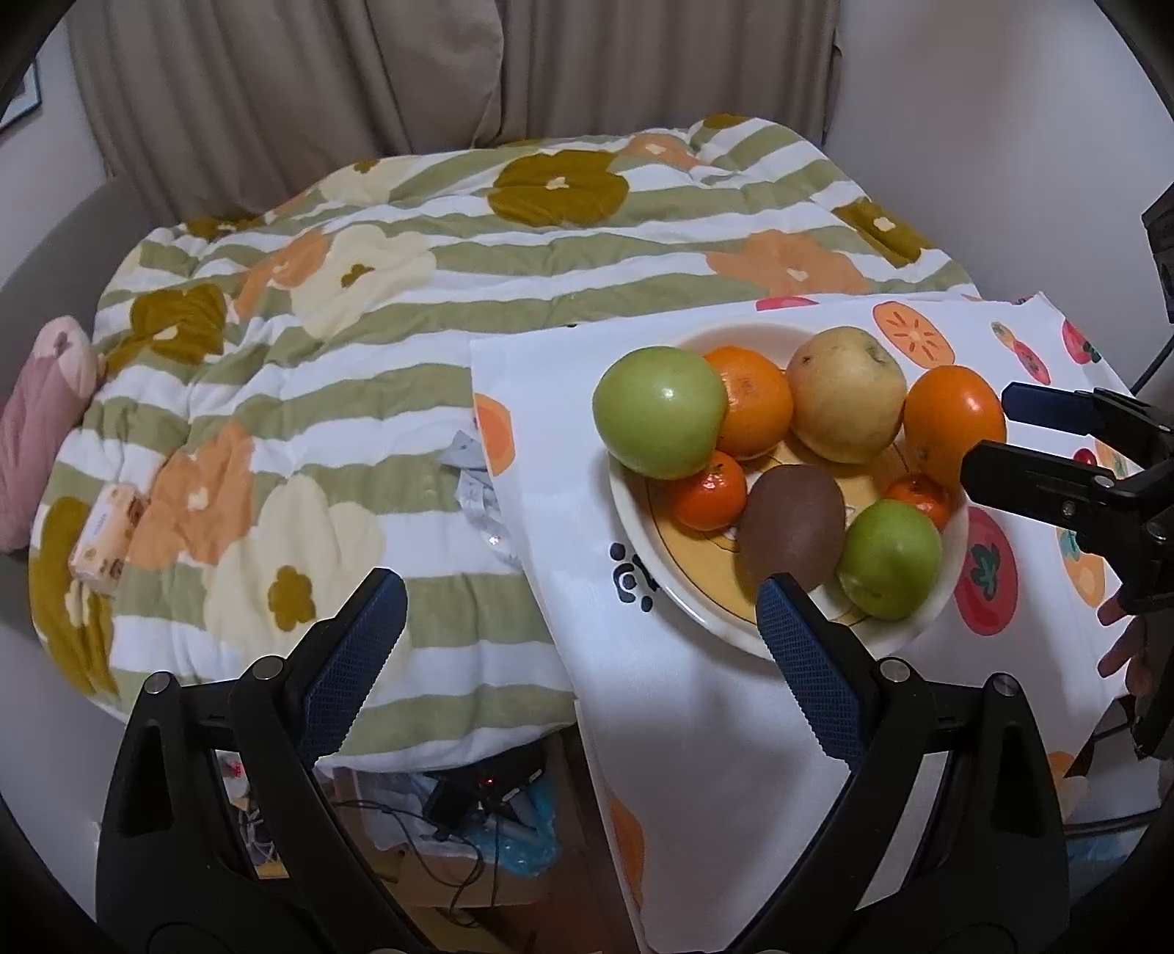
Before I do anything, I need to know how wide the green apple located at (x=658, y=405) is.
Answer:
5.1 cm
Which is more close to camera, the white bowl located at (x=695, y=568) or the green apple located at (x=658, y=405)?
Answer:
the green apple
